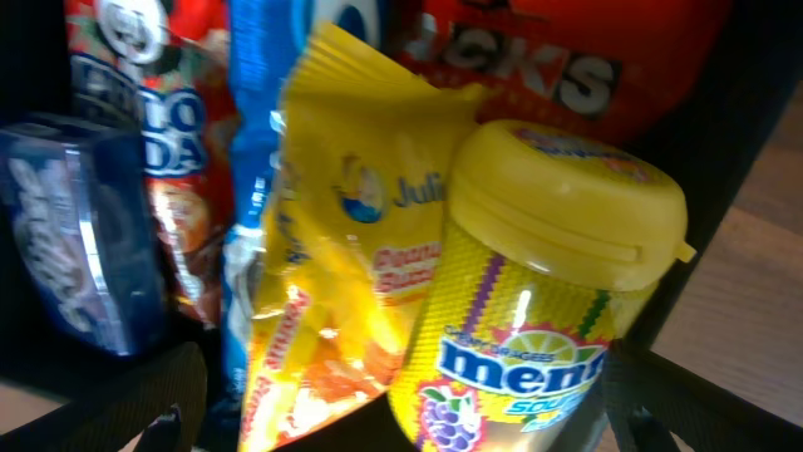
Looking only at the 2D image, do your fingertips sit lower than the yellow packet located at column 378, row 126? yes
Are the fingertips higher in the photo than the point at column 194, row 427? yes
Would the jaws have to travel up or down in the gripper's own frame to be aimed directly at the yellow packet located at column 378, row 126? up
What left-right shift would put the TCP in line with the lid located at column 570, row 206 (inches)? 1.4 inches right
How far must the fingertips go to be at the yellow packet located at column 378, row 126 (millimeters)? 56 millimeters
